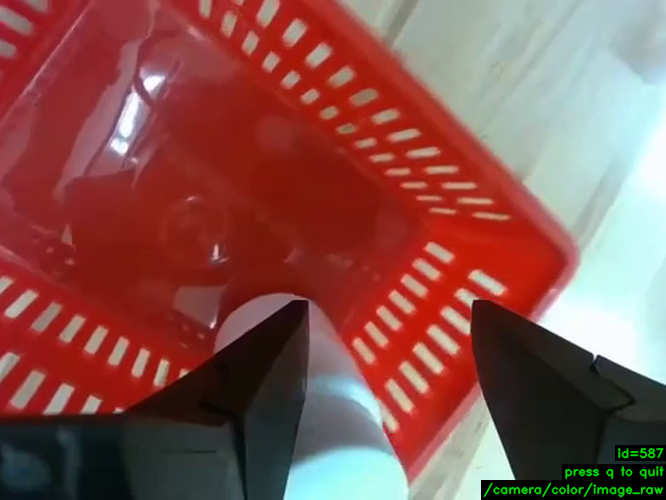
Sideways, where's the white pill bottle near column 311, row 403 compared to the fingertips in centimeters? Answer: 2.0 cm left.
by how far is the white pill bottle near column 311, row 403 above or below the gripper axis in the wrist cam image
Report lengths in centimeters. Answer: 0.4 cm down.
